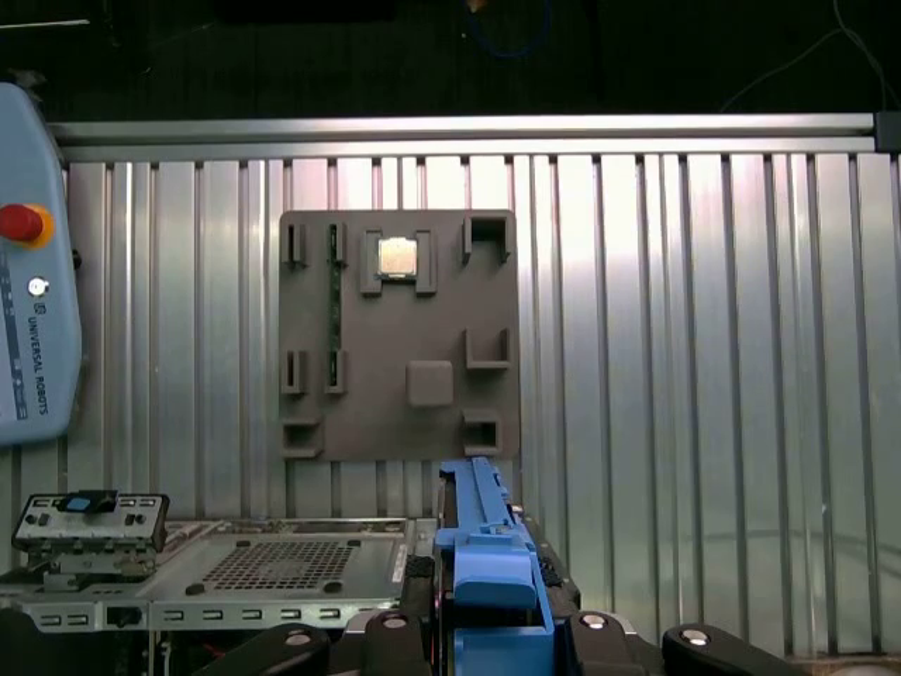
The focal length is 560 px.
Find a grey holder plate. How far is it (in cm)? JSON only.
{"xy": [399, 330], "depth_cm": 48.2}
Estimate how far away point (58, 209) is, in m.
0.453
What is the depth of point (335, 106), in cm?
130.6
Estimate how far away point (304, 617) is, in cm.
31.2
